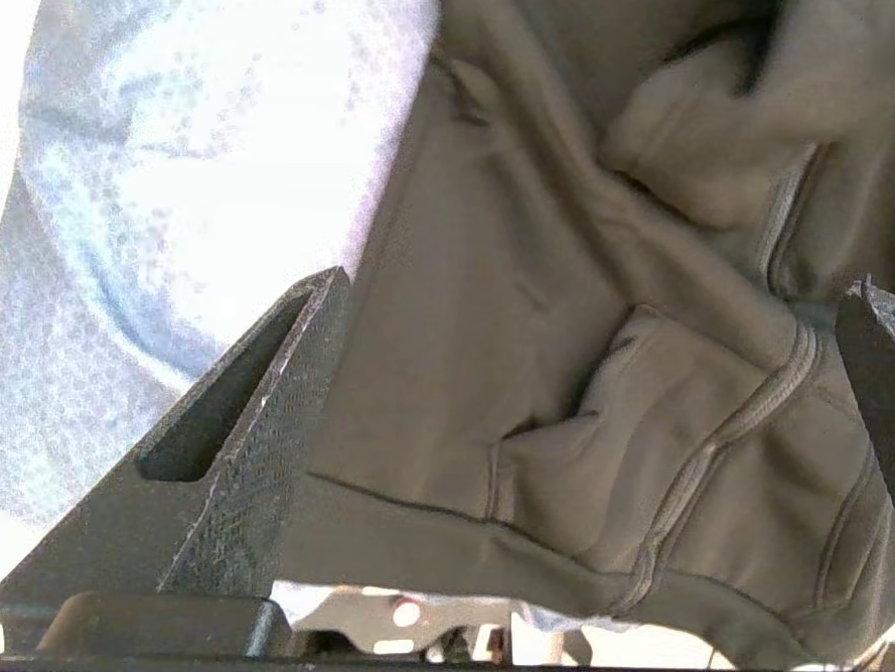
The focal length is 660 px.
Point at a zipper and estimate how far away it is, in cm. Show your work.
Location: (789, 376)
Edge pixels: (631, 575), (813, 329)
Span in pixels = √((813 - 631)² + (575 - 329)²) = 306 px
True span ≈ 18.9 cm
Distance = focal length · true span / span in pixels = 660 · 18.9 / 306 = 40.8 cm
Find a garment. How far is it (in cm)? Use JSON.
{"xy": [593, 456], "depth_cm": 35.0}
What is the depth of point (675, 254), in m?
0.34
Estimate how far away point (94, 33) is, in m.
0.29
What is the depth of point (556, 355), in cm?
35.1
